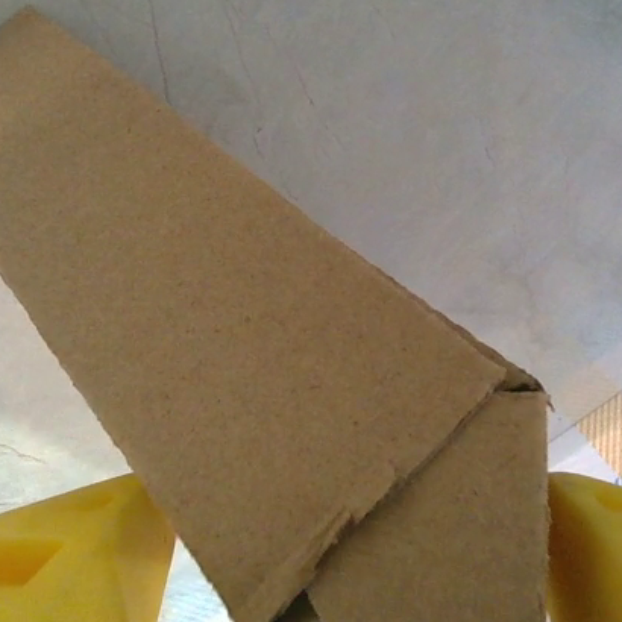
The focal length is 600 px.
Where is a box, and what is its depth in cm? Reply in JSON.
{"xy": [337, 449], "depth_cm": 7.1}
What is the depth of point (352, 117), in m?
0.21
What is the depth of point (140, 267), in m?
0.09
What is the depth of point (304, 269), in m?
0.08
